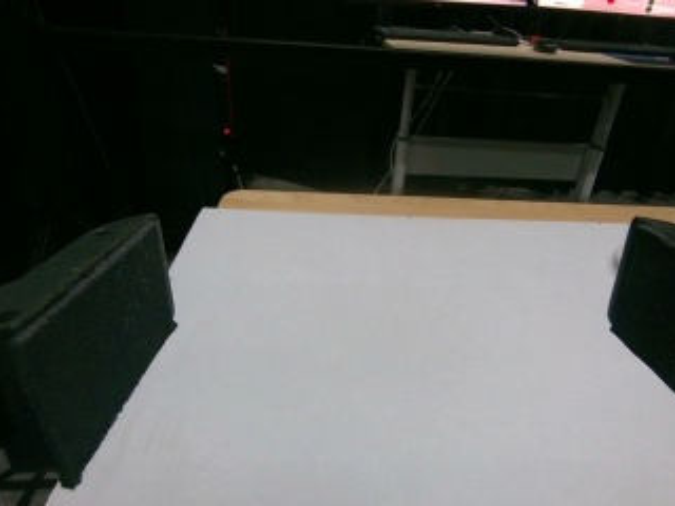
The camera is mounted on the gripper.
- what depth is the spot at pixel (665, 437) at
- Approximately 23.5 cm.
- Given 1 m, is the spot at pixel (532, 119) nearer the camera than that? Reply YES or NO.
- NO
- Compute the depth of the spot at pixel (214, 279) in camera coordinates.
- I'd estimate 35.2 cm.
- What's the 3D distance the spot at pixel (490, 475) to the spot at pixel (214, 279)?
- 23.3 cm
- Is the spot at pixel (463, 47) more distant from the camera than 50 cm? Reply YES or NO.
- YES
